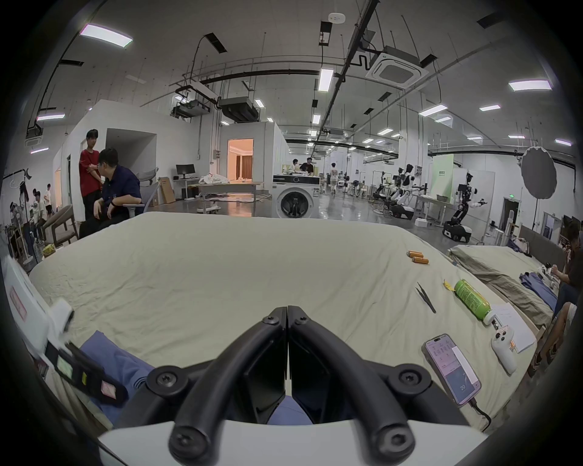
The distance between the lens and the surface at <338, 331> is 29.2 cm.
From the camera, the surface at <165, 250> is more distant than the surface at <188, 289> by 17.9 cm.
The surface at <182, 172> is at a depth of 496.8 cm.
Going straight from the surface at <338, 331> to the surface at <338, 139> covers 889.9 cm.
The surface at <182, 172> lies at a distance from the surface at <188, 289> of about 620.9 cm.
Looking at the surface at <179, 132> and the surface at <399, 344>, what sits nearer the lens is the surface at <399, 344>.
